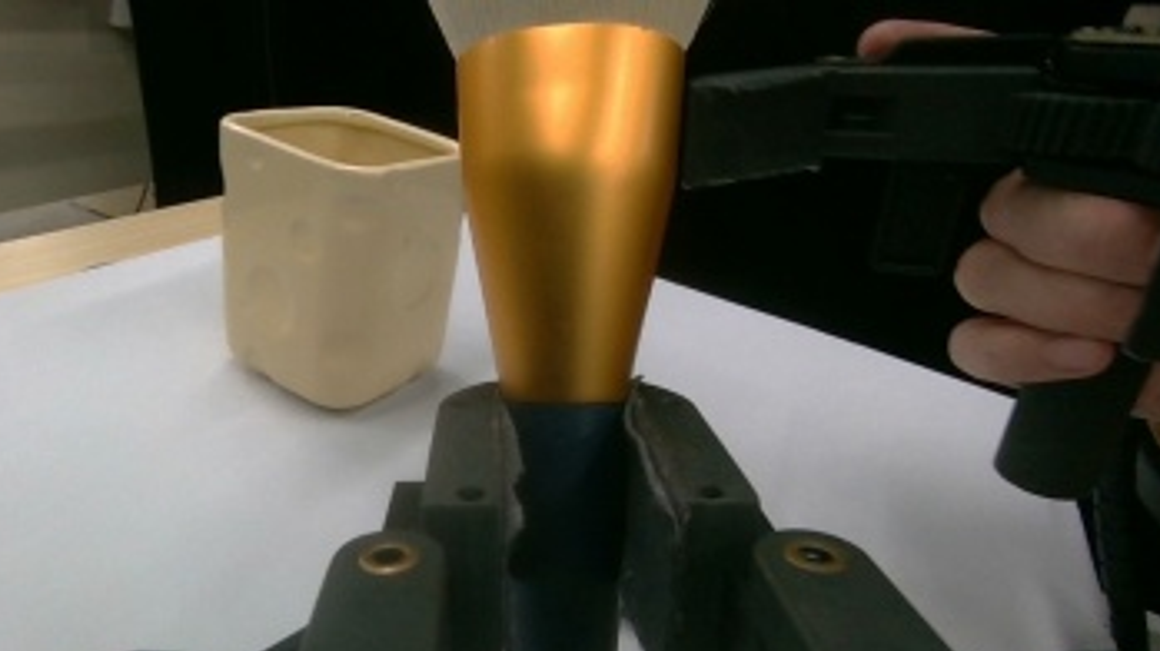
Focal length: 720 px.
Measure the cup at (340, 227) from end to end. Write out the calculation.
Real span: about 13.6 cm
Edges: (340, 107), (340, 406)
Span in the image = 406 - 107 = 299 px
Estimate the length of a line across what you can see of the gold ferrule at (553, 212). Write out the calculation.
Real span: about 2.3 cm
Edges: (470, 212), (666, 212)
Span in the image = 666 - 470 = 196 px
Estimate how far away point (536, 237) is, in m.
0.079
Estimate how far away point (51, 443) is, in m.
0.265
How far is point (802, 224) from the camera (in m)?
0.803
